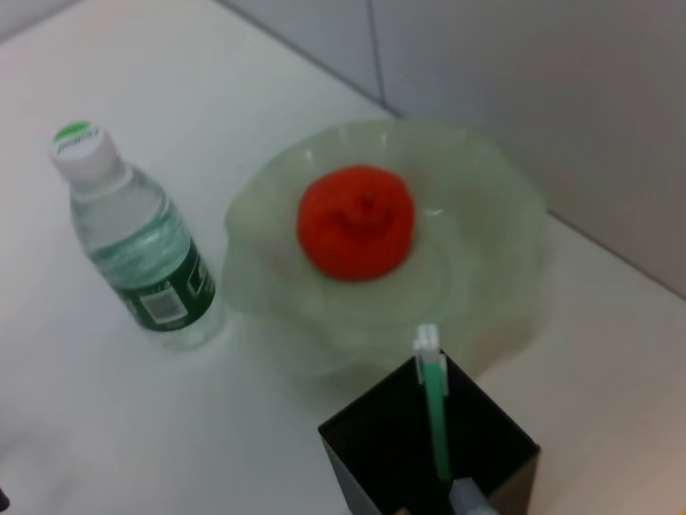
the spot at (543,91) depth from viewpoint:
44 centimetres
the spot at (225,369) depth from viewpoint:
47 centimetres
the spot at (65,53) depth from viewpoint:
73 centimetres
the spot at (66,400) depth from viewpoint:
48 centimetres
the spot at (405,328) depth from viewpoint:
47 centimetres
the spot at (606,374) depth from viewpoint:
43 centimetres
